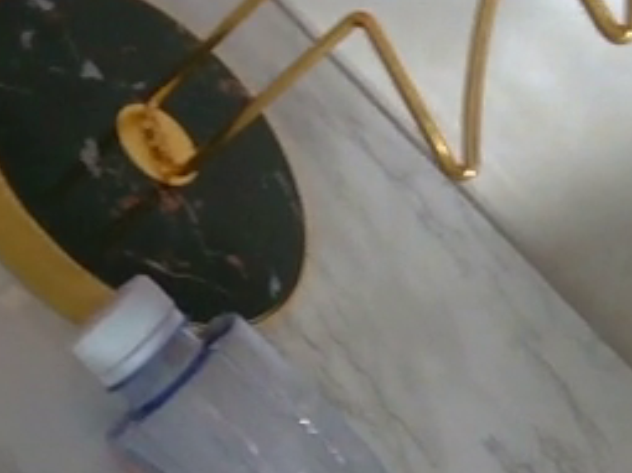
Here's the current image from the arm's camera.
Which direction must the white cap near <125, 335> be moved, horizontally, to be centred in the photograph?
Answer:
right
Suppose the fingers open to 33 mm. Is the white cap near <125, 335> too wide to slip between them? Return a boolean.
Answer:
false
